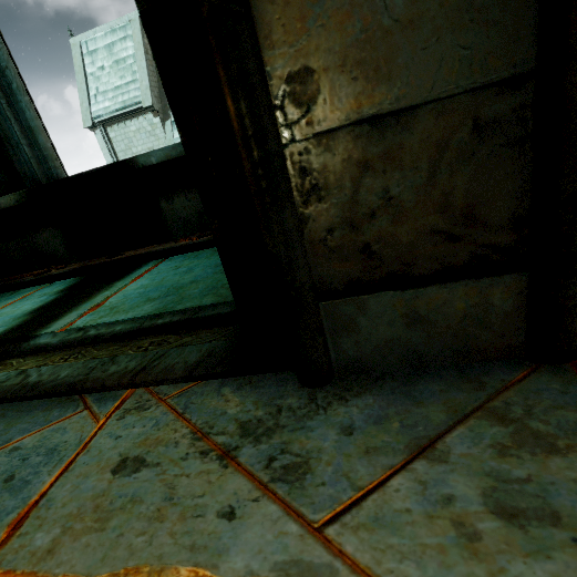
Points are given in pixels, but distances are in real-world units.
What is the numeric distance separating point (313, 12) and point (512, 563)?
32.9 inches

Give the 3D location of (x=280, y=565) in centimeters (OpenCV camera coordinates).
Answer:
(-1, 40, 48)

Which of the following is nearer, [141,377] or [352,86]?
[352,86]

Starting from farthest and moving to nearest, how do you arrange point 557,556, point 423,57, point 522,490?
point 423,57 → point 522,490 → point 557,556

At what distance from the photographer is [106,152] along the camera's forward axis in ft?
85.4

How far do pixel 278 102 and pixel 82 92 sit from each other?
1237 inches

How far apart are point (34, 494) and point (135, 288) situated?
1407 mm

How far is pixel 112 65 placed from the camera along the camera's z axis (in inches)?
988

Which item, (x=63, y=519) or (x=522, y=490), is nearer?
(x=522, y=490)

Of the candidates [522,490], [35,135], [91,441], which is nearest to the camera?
[522,490]

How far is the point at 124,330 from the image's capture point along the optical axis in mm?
1414

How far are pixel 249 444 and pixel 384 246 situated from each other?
493mm

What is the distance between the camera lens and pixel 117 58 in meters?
25.0

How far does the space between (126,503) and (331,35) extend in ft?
2.97

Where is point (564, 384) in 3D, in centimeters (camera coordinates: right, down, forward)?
(53, 19, 67)

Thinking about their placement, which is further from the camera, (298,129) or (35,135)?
(35,135)

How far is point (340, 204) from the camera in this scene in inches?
27.8

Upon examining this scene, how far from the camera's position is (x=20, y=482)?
774 millimetres

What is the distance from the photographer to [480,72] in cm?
60

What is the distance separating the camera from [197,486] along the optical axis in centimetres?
65

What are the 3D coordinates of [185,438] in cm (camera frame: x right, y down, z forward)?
(-24, 34, 78)

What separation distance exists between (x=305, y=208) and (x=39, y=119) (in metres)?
3.65

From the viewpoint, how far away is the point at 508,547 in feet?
1.44
